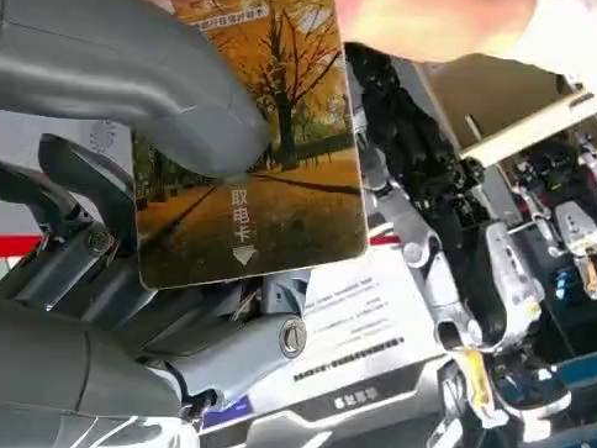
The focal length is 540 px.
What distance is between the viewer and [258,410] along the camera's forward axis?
28.777 ft

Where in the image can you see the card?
(269, 111)

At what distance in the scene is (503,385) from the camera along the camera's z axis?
1.830 metres

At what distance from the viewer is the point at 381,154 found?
6.317 feet

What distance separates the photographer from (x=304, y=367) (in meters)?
8.342
